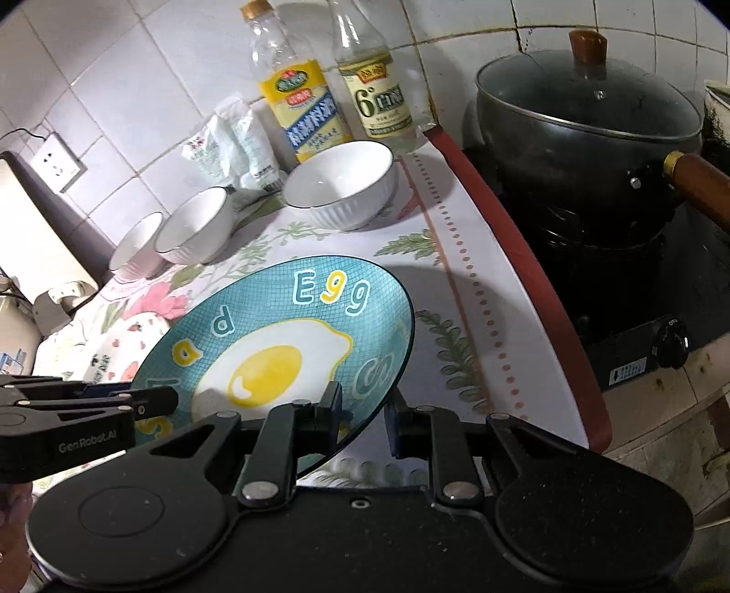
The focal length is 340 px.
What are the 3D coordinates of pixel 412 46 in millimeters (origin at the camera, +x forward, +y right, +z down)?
(329, 67, -344)

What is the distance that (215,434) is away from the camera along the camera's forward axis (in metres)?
0.08

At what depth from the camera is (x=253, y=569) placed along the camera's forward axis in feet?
0.12

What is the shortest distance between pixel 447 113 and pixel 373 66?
15.3 cm

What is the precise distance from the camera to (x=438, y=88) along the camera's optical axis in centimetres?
37.9

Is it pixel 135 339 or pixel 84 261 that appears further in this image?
pixel 84 261

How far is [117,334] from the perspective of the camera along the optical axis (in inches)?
13.30

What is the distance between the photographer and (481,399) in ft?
0.69

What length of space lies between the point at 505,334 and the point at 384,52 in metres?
0.33

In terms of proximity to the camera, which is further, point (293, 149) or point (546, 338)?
point (293, 149)

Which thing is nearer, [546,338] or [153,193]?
[546,338]

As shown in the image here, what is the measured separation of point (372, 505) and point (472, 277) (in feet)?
0.78

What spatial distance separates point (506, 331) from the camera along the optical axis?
0.752ft

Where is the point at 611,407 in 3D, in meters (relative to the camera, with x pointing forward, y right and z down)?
(0.270, 0.259, 0.094)

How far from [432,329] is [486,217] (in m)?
0.13

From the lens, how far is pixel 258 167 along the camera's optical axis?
408 millimetres

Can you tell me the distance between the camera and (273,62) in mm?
296

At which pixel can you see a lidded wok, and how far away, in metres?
(588,132), 0.177 metres
